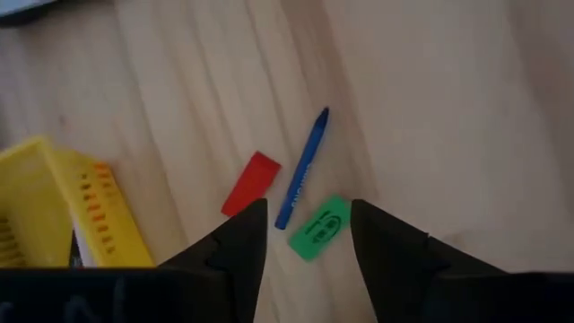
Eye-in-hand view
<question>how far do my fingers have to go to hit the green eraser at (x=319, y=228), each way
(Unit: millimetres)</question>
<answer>The green eraser at (x=319, y=228) is 11 mm to the right, 54 mm down and 76 mm forward.</answer>
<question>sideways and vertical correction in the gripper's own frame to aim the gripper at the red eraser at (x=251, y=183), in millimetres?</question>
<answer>To center the red eraser at (x=251, y=183) on the tool axis, the gripper moves 36 mm to the left and 26 mm down.</answer>
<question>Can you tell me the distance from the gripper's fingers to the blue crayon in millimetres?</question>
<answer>Close to 93 mm.</answer>
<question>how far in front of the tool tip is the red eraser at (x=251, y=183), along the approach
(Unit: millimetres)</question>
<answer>Estimated 88 mm.</answer>
